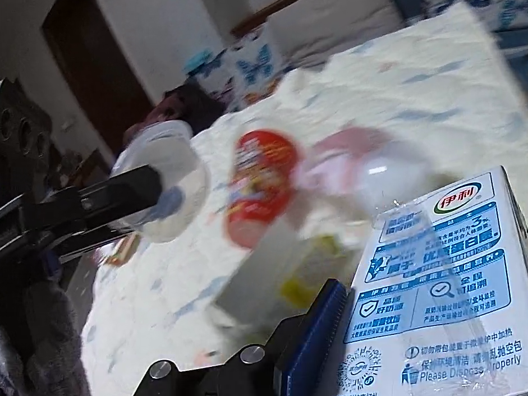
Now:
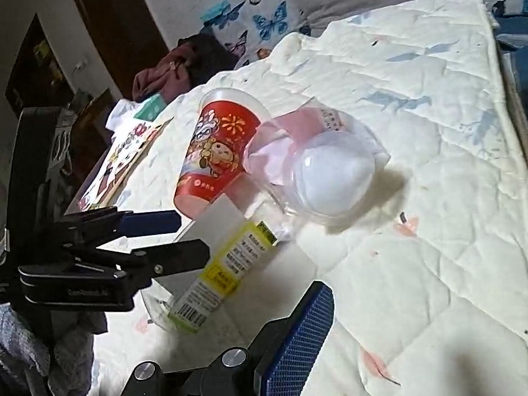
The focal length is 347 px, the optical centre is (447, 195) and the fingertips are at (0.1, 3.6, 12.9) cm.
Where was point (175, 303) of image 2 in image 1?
[252, 324]
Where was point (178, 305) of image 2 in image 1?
[256, 325]
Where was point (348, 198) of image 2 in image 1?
[415, 199]
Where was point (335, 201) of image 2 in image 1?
[404, 202]
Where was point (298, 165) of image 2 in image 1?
[363, 175]
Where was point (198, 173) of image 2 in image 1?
[250, 199]
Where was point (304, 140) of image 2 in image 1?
[361, 154]
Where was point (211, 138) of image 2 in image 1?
[258, 164]
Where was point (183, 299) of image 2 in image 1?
[259, 318]
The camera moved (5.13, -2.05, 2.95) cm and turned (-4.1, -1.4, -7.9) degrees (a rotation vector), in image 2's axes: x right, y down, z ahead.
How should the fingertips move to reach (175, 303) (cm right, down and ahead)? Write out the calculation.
Same point in image 1: (252, 324)
Lens distortion: too large to triangulate
Estimated depth ≈ 17.4 cm
Right of the camera ≈ -18.6 cm
Down from the camera ≈ 7.4 cm
From the fingertips = (right, down, depth) − fingertips = (-18.6, 7.4, 17.4) − (0.1, 3.6, 12.9) = (-18.7, 3.8, 4.5) cm
Between the fingers? no
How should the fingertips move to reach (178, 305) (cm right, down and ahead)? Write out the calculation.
Same point in image 1: (256, 325)
Lens distortion: too large to triangulate
Estimated depth ≈ 17.6 cm
Right of the camera ≈ -18.5 cm
Down from the camera ≈ 7.6 cm
From the fingertips = (right, down, depth) − fingertips = (-18.5, 7.6, 17.6) − (0.1, 3.6, 12.9) = (-18.6, 4.0, 4.7) cm
Between the fingers? no
